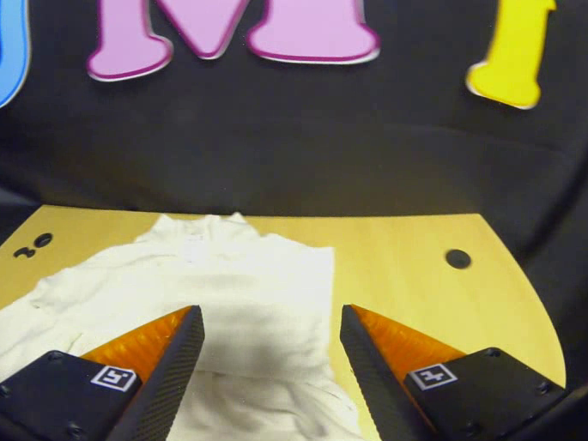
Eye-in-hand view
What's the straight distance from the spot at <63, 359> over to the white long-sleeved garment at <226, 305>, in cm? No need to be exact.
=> ~30 centimeters
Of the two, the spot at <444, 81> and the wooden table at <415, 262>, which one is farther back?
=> That would be the wooden table at <415, 262>.
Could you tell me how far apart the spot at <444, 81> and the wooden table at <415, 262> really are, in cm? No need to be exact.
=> Close to 33 centimeters.
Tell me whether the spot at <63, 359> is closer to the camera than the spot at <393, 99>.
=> yes
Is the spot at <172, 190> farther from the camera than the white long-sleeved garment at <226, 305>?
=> yes
